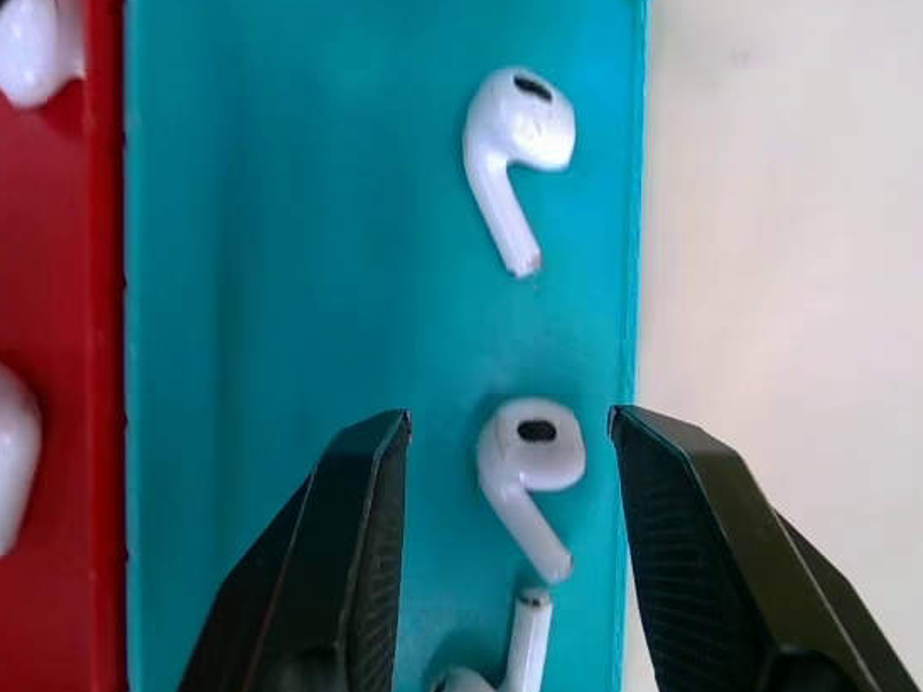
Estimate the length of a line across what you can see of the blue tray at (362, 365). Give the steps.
Physical span ≈ 8.7 cm
Endpoints: (127, 365), (633, 365)
Span in pixels = 633 − 127 = 506 px
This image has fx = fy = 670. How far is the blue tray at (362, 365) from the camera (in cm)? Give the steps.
Depth = focal length × physical span / span in pixels = 670 × 8.7 / 506 = 11.5 cm
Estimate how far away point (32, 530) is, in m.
0.122
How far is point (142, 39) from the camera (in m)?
0.089
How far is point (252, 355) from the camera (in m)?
0.118
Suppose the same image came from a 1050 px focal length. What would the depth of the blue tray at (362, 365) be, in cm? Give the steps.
Depth = focal length × physical span / span in pixels = 1050 × 8.7 / 506 = 18.1 cm
